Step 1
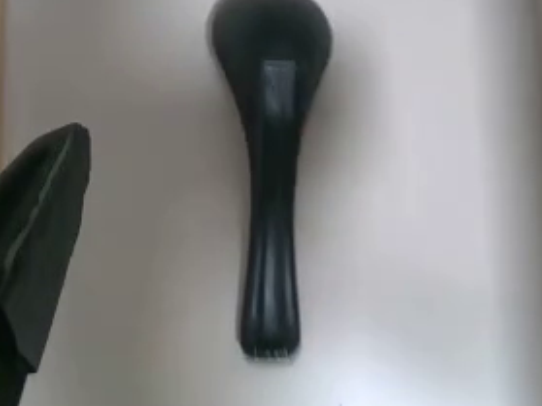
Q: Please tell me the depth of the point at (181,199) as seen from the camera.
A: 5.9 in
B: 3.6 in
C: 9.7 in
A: C
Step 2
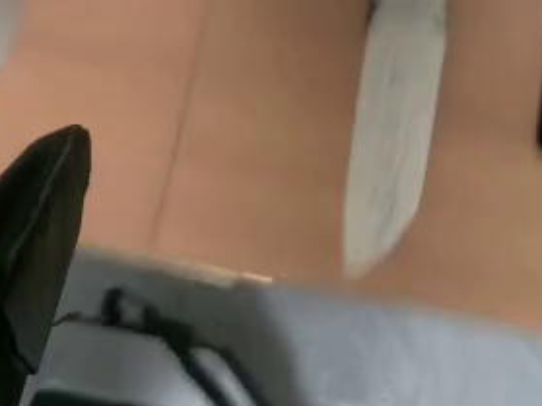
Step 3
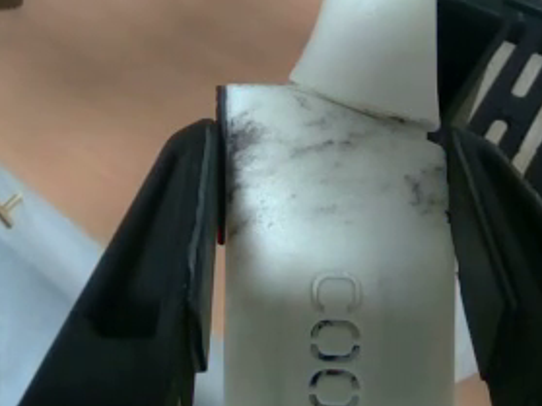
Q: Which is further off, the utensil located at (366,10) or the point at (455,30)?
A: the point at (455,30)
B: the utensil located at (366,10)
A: A
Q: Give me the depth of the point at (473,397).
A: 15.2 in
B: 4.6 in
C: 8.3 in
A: A
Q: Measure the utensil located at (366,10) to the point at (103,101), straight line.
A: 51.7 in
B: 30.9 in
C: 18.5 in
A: C
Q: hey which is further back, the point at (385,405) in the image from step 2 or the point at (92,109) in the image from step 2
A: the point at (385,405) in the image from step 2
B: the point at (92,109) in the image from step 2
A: A
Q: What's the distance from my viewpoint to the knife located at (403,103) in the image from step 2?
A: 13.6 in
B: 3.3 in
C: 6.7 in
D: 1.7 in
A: A
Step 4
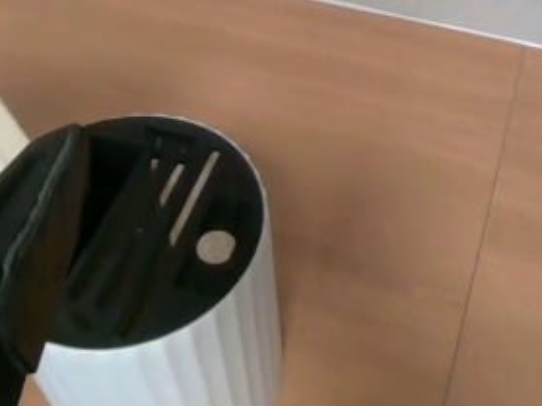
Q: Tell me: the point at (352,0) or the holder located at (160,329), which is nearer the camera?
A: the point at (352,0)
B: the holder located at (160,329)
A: B
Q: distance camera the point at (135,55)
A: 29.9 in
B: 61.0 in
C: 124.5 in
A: A
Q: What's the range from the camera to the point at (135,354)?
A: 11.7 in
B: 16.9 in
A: A
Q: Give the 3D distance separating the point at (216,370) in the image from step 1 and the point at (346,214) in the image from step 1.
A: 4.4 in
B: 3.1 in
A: B
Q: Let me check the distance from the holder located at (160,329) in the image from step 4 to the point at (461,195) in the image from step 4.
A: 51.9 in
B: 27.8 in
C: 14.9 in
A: C
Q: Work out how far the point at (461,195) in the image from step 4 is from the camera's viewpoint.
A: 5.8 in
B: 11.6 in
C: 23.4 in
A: C
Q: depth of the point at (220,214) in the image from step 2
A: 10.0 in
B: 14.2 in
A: B
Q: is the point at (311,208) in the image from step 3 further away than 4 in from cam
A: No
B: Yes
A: B
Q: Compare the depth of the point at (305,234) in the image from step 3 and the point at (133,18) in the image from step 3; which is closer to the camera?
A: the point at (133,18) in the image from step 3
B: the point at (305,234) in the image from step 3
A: B
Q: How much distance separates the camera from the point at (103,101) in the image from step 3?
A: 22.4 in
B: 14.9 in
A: A
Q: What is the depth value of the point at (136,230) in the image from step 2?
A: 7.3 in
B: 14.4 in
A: B
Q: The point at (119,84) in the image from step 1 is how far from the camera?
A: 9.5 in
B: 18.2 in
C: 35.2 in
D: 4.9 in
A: A
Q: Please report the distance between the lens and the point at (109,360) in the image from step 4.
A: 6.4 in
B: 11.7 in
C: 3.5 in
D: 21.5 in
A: B
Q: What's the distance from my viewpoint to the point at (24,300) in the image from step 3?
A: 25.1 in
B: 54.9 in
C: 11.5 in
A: B
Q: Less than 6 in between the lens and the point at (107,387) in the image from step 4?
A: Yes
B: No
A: B
